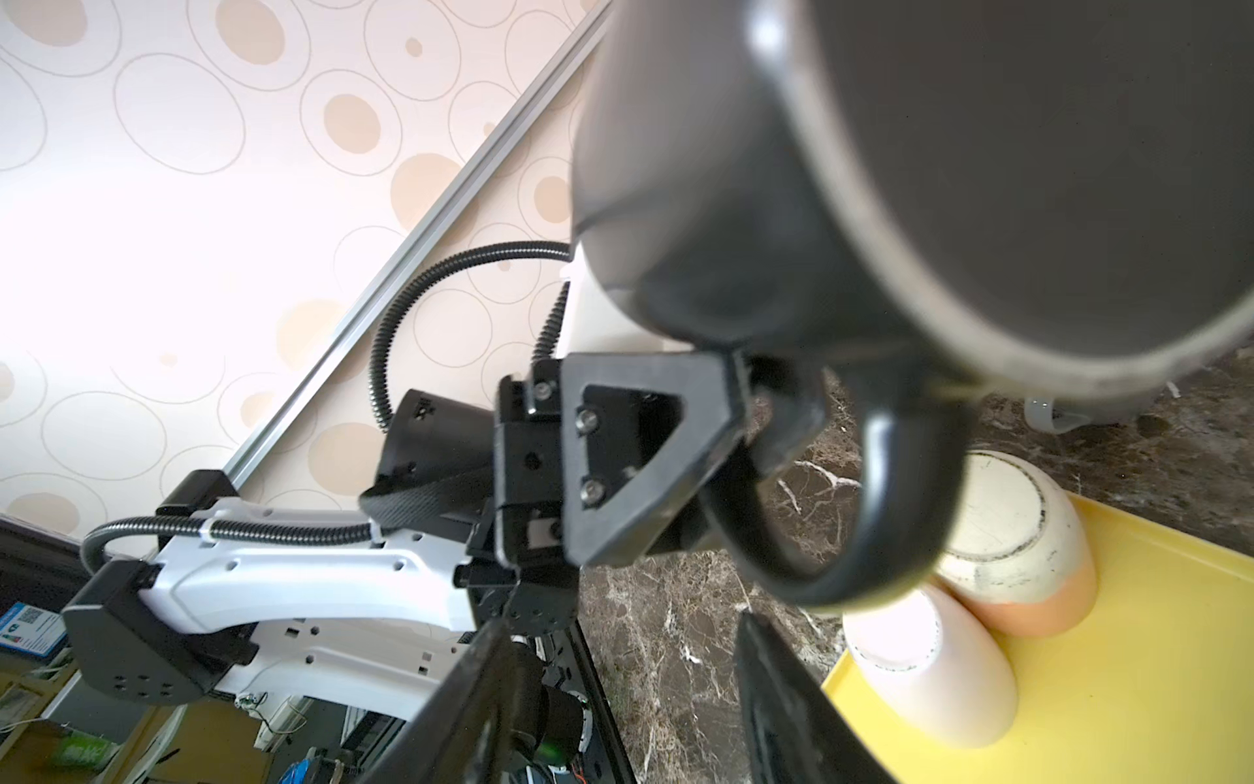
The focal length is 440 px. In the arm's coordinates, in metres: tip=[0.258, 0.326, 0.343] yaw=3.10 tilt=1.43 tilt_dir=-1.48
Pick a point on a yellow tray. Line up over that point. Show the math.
Yellow tray: pixel (1138, 687)
Going straight down, the gripper lands: below the picture
Offset right in the picture ≈ 0.102 m
Offset up in the picture ≈ 0.053 m
Picture right, in the arm's axes = (cos(yaw), sin(yaw)) = (cos(3.10), sin(3.10)) = (-0.999, 0.042)
Picture up, in the arm's axes = (-sin(yaw), cos(yaw)) = (-0.042, -0.999)
Move = offset right * picture right + offset up * picture up = 0.102 * (-0.999, 0.042) + 0.053 * (-0.042, -0.999) = (-0.104, -0.049) m
New position = tip + move = (0.258, 0.326) + (-0.104, -0.049) = (0.154, 0.277) m
Length of the move = sqrt((-0.104)^2 + (-0.049)^2) = 0.115 m
Lined up already (within 0.02 m)? 0.115 >= 0.02, so no
